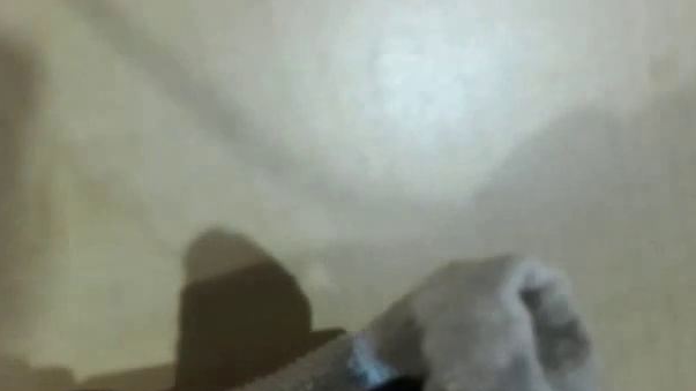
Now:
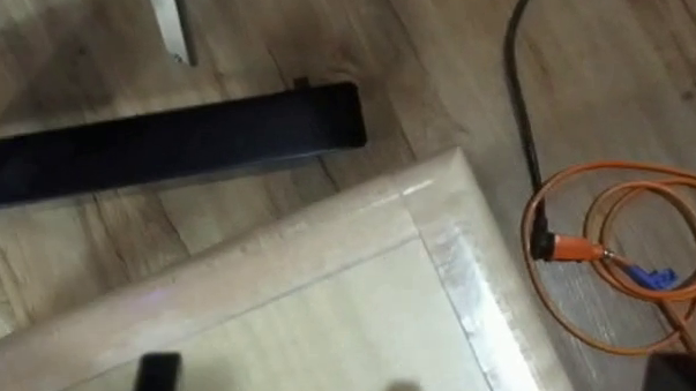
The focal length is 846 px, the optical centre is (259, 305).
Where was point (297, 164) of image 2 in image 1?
out of view
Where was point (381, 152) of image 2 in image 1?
out of view
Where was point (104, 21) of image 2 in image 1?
out of view
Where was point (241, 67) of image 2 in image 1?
out of view
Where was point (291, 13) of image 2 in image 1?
out of view
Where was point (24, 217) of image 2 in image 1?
out of view
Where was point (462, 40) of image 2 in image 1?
out of view
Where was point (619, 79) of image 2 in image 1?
out of view
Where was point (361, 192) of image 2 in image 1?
out of view
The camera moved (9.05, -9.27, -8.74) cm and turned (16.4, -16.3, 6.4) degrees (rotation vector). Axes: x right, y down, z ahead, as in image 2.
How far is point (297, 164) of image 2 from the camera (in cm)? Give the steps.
In image 1: out of view, so can't triangulate
Depth by eye ≈ 104.3 cm
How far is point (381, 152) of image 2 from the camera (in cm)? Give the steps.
In image 1: out of view, so can't triangulate
Depth by eye ≈ 103.3 cm
